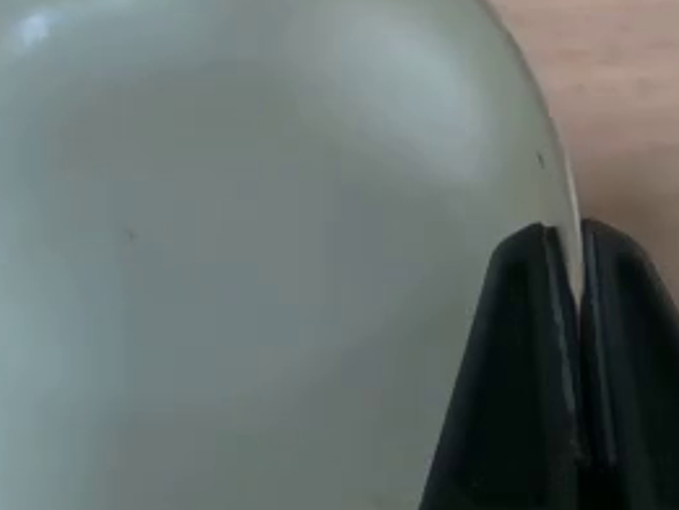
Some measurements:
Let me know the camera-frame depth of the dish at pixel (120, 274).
Approximately 18.0 cm
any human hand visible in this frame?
No, there's no human hand in view.
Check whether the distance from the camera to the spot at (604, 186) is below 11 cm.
No
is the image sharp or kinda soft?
It's fairly soft and blurry, with little fine detail.
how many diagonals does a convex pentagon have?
Five diagonals
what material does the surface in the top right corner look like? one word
Wood
